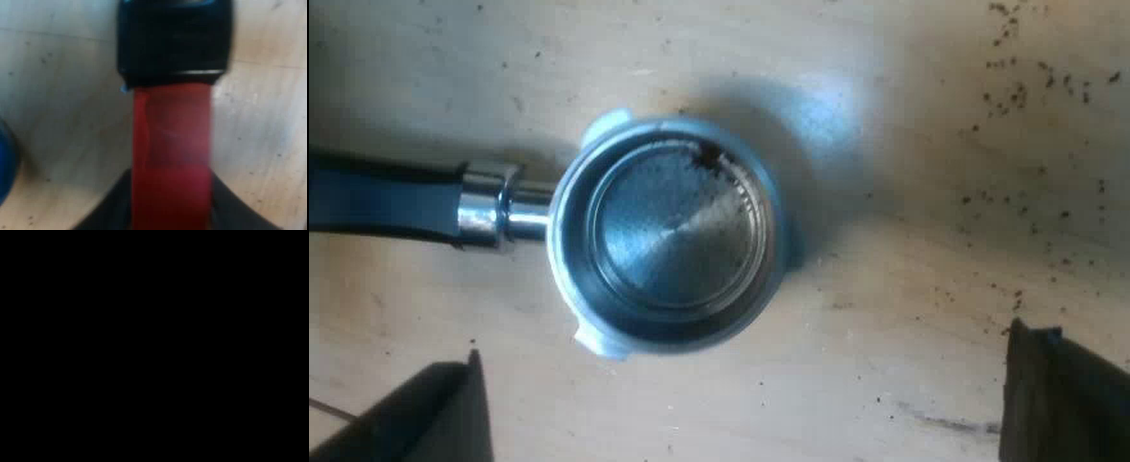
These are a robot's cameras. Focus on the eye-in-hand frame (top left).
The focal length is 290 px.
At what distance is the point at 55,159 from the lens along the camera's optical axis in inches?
4.39

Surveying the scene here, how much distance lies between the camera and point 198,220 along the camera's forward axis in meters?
0.086

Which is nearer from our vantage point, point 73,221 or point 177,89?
point 177,89

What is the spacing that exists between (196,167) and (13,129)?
6.7 cm

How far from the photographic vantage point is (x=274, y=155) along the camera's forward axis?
124 millimetres

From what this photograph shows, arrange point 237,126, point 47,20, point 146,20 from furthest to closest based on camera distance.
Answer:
point 237,126 → point 47,20 → point 146,20

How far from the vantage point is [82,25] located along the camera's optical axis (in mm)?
97

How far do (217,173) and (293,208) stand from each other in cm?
4.3

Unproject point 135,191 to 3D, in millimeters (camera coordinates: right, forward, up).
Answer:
(-6, 84, -20)

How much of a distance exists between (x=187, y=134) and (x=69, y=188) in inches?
2.37

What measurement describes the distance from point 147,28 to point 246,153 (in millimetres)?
74

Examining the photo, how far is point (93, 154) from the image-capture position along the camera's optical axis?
113mm

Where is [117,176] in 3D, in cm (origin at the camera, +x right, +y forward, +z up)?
(-1.6, 11.8, -2.2)

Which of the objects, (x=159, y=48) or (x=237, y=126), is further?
(x=237, y=126)

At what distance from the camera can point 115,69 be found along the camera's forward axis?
103 mm

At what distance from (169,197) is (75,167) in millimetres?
46

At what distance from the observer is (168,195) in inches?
3.31

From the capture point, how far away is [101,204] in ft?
0.288

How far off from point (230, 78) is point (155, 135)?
0.149 feet

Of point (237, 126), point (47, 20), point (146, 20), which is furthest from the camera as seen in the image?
point (237, 126)

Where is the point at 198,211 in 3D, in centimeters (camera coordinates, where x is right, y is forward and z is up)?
(1.2, 8.6, -2.6)

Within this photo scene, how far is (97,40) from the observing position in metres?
0.099

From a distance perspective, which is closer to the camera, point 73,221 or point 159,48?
point 159,48
